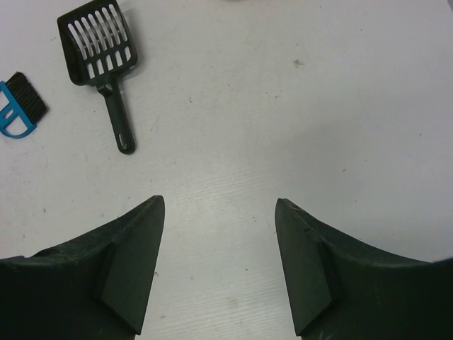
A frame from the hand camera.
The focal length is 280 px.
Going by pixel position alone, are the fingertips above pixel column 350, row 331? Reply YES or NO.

YES

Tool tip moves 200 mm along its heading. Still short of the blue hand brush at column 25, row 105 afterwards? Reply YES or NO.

YES

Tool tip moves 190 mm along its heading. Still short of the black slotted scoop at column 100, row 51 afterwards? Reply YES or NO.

YES

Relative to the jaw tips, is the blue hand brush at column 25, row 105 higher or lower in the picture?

higher

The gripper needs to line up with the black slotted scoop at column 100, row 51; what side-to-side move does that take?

left 0.184 m

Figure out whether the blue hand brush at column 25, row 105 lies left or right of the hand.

left

